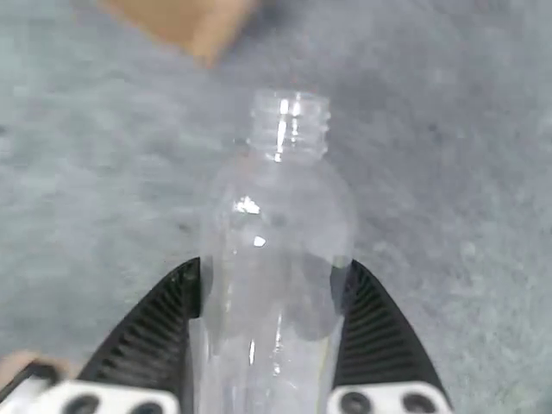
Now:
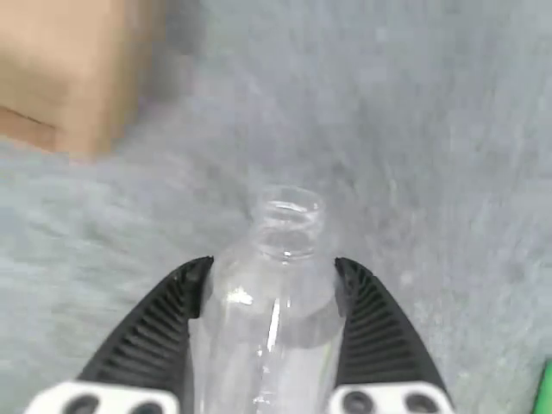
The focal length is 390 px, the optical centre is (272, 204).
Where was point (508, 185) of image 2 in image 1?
out of view
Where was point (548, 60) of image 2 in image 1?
out of view
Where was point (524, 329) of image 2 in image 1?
out of view
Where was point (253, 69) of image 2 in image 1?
out of view
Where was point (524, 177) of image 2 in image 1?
out of view
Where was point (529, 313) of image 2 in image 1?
out of view
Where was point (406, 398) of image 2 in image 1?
on the gripper
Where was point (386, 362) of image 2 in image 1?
on the gripper
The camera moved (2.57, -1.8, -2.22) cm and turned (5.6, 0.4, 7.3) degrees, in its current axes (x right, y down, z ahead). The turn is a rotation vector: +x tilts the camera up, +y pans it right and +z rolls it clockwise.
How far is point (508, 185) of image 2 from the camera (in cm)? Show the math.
Same point in image 1: out of view, so can't triangulate
Depth ≈ 23.5 cm
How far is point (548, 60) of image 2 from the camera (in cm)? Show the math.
Same point in image 1: out of view, so can't triangulate
Depth ≈ 22.3 cm
